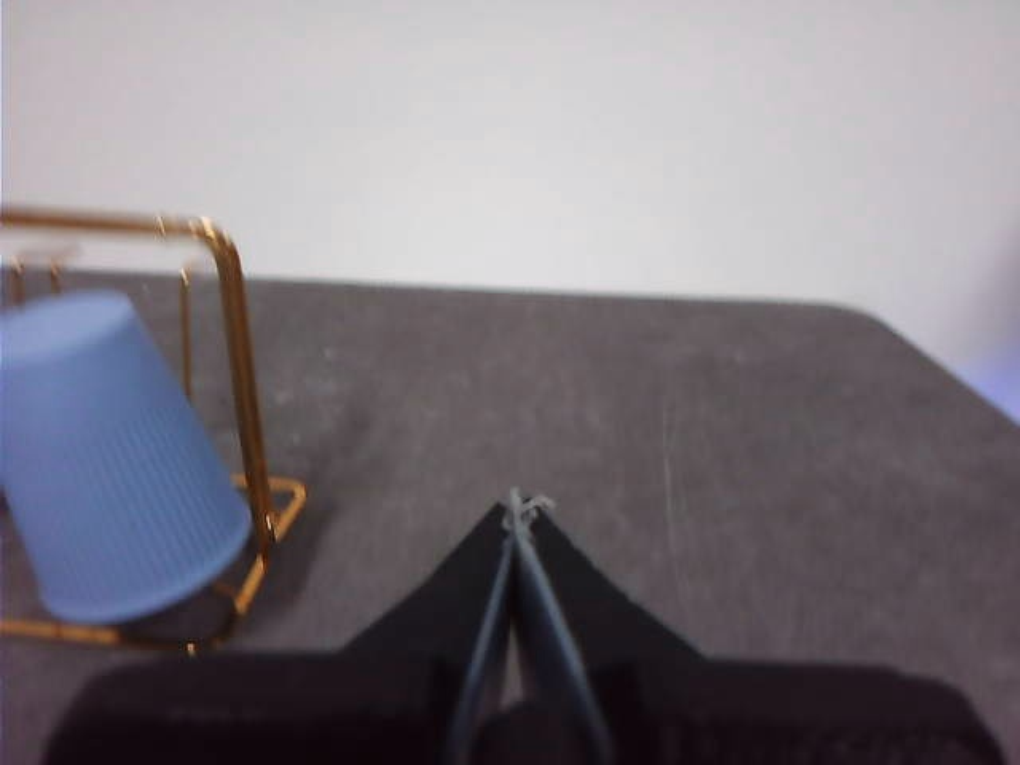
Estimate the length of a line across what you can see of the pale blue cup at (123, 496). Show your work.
True size ≈ 12.2 cm
Opposite edges: (51, 297), (164, 608)
Apparent size = sqrt((164 - 51)^2 + (608 - 297)^2) = 331 px
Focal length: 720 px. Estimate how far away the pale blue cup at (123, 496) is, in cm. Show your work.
Distance = focal length * true size / apparent size = 720 * 12.2 / 331 = 26.5 cm
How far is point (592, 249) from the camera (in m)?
0.752
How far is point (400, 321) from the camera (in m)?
0.665
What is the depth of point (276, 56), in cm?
66.2
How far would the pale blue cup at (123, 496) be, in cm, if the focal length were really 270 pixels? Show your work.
Distance = focal length * true size / apparent size = 270 * 12.2 / 331 = 10.0 cm
